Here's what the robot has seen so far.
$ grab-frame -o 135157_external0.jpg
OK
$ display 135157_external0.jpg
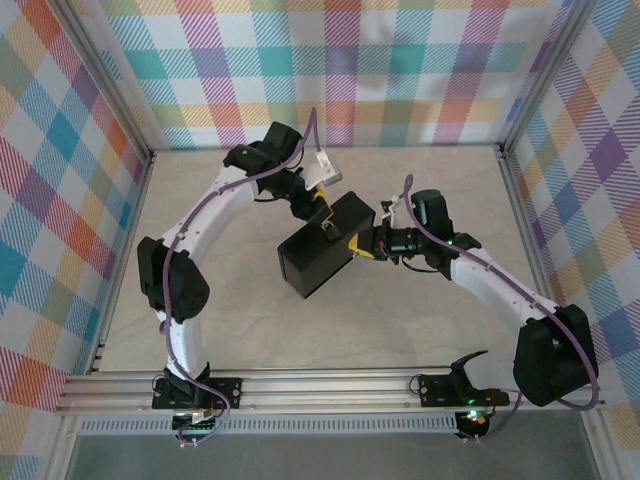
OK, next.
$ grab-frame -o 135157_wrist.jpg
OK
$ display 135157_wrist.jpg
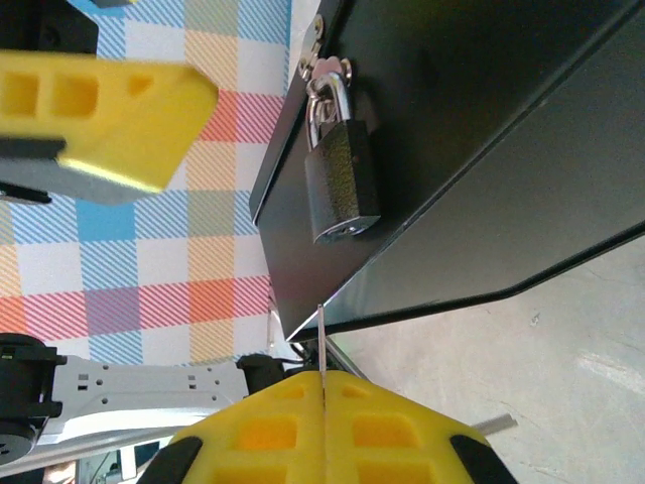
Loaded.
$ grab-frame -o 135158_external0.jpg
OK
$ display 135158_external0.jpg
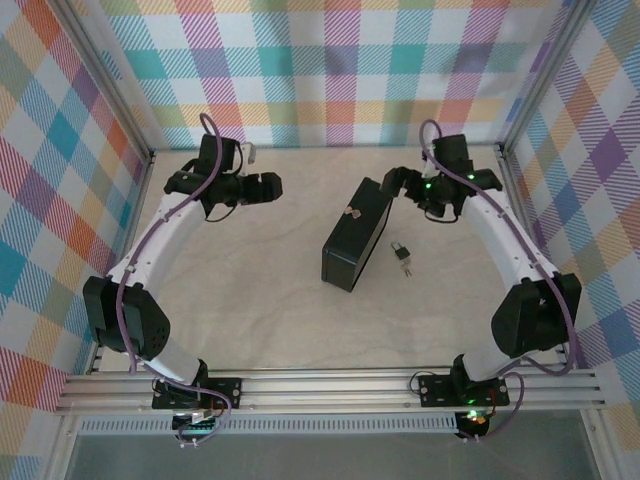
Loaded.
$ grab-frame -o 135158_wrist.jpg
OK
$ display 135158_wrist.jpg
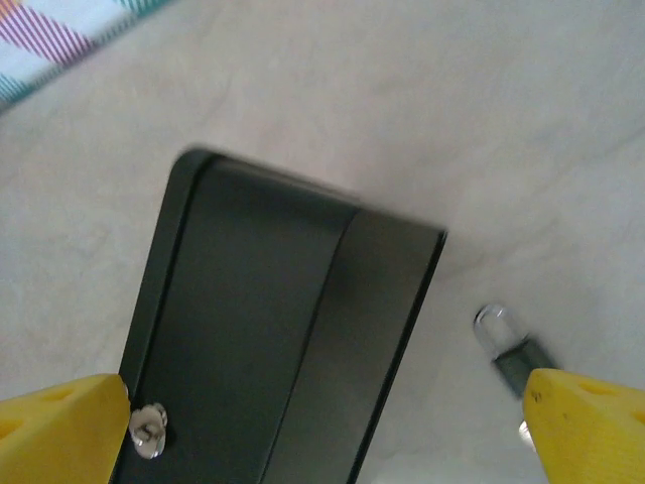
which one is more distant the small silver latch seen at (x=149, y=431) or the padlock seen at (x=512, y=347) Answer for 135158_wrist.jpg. the padlock
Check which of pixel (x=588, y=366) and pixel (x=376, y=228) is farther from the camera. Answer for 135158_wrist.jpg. pixel (x=588, y=366)
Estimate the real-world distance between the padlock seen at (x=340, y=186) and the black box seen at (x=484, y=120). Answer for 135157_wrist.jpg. roughly 42 millimetres
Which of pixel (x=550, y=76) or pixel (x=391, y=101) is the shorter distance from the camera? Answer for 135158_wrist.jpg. pixel (x=550, y=76)
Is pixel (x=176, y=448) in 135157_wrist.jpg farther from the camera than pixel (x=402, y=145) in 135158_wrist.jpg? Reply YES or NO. NO
